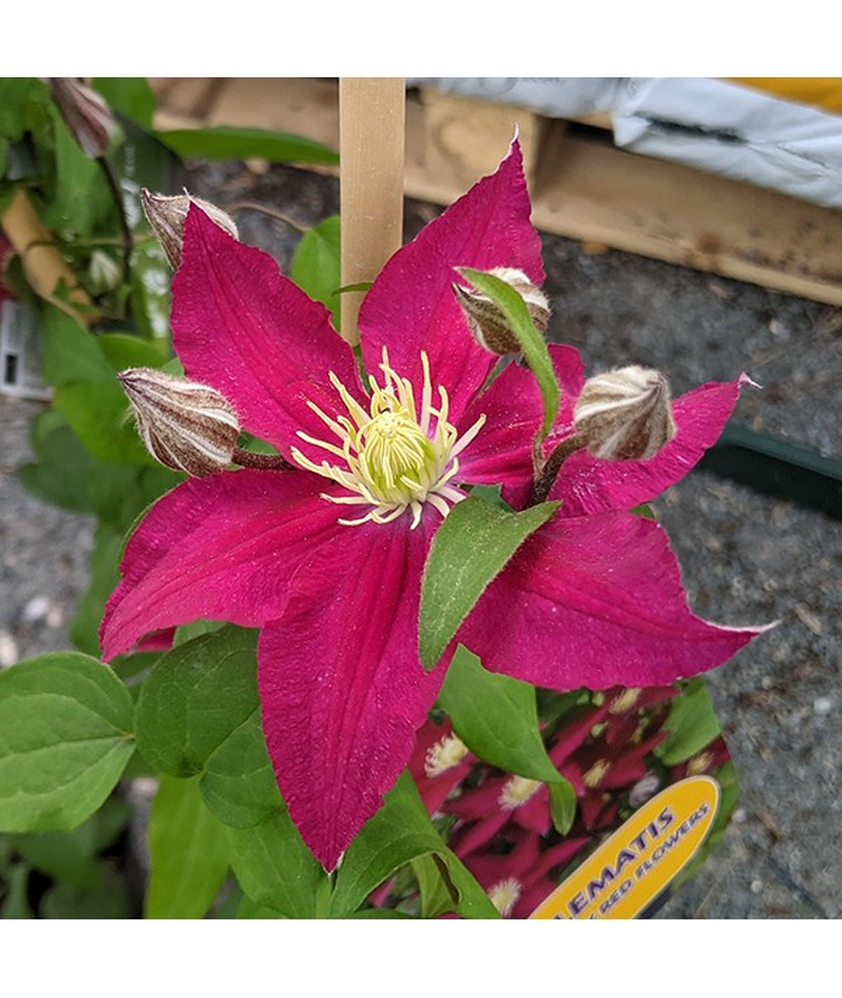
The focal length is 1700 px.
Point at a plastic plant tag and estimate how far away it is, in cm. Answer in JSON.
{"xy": [639, 855], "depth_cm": 43.0}
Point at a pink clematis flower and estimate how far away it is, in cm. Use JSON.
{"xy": [395, 510], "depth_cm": 31.9}
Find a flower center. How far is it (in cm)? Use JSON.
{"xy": [392, 449], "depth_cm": 30.9}
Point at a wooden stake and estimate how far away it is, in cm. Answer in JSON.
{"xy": [368, 181], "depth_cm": 32.1}
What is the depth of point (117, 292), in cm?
50.5
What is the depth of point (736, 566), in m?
0.519
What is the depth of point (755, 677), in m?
0.517
